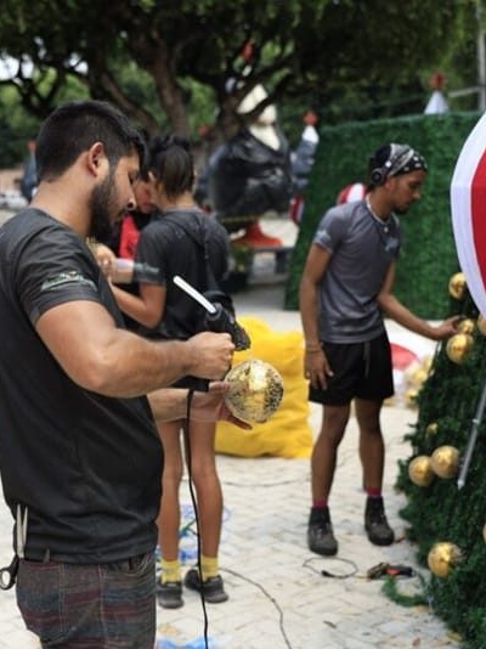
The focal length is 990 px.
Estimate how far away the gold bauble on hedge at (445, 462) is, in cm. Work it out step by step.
Edges: (445, 445), (445, 479)
Real span ≈ 15.2 cm
Span in pixels = 479 - 445 = 34 px
Distance from the camera = focal length × real span / span in pixels = 990 × 15.2 / 34 = 442.6 cm
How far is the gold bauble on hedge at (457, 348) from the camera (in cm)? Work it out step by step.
Edges: (459, 333), (459, 363)
Real span ≈ 14.0 cm
Span in pixels = 363 - 333 = 30 px
Distance from the camera = focal length × real span / span in pixels = 990 × 14.0 / 30 = 462.0 cm
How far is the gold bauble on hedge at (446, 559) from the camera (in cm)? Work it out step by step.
Edges: (444, 541), (444, 578)
Real span ≈ 15.2 cm
Span in pixels = 578 - 541 = 37 px
Distance from the camera = focal length × real span / span in pixels = 990 × 15.2 / 37 = 406.7 cm
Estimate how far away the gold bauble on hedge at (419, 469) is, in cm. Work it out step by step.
Edges: (420, 455), (420, 487)
Real span ≈ 16.0 cm
Span in pixels = 487 - 455 = 32 px
Distance from the camera = focal length × real span / span in pixels = 990 × 16.0 / 32 = 495.0 cm
